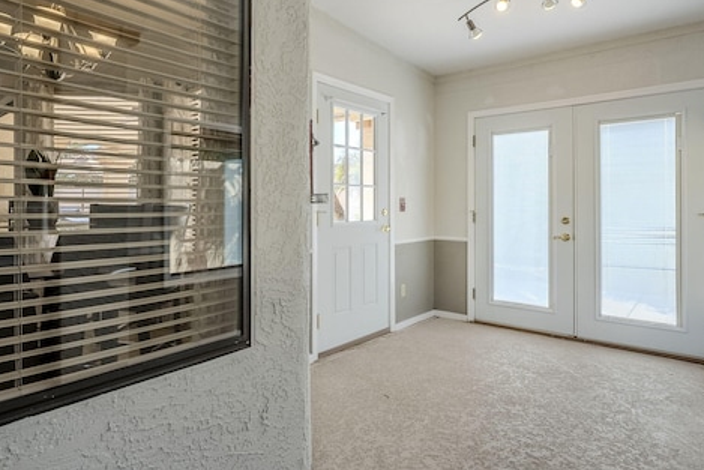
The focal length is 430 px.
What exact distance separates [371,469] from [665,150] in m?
3.13

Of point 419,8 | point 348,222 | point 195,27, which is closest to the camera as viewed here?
point 195,27

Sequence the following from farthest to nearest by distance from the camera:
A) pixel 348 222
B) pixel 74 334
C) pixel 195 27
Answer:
pixel 348 222 → pixel 195 27 → pixel 74 334

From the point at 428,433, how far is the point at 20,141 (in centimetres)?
214

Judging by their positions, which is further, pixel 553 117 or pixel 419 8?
pixel 553 117

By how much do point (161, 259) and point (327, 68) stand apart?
2.31m

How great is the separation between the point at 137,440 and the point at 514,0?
3.15 meters

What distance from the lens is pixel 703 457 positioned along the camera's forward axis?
2.10 metres

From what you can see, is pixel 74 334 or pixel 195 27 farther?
pixel 195 27

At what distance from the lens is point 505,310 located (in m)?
4.15

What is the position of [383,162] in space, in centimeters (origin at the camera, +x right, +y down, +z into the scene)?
(29, -66, 387)

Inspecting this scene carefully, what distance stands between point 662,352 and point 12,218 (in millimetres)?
4085

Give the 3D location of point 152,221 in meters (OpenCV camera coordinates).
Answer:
(-0.62, -0.05, 1.36)

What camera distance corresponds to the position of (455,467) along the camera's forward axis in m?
2.01

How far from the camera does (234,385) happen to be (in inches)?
61.5

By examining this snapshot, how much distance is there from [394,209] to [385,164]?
0.43 m

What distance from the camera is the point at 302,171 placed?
1.78 meters

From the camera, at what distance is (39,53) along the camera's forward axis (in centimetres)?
109

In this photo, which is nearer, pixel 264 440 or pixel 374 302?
pixel 264 440

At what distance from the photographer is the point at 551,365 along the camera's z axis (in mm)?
3236

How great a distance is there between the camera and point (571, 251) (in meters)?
3.73

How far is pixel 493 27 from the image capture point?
3213 mm

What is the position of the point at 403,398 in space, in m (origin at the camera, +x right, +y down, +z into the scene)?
(0.31, 0.99, 2.72)
